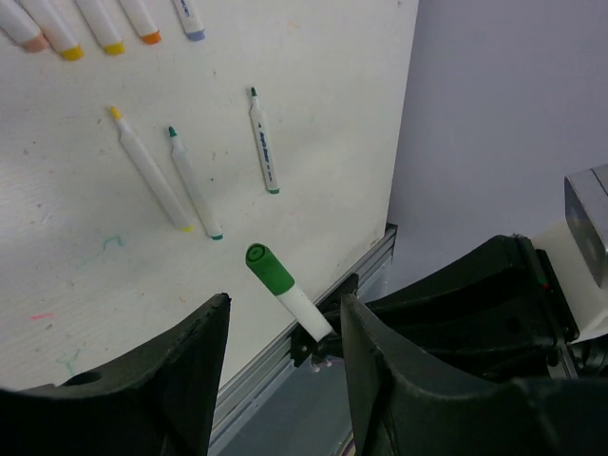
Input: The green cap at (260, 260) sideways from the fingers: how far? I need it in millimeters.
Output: left 14
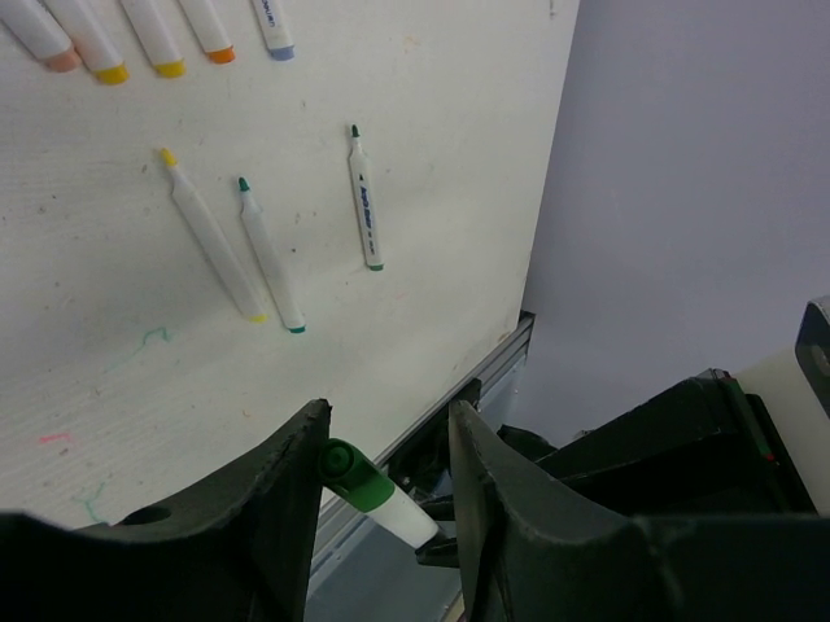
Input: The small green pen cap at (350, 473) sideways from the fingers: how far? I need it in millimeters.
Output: left 11
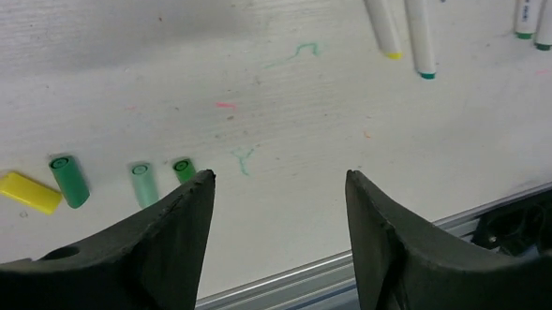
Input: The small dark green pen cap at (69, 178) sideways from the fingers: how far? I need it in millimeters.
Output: left 126
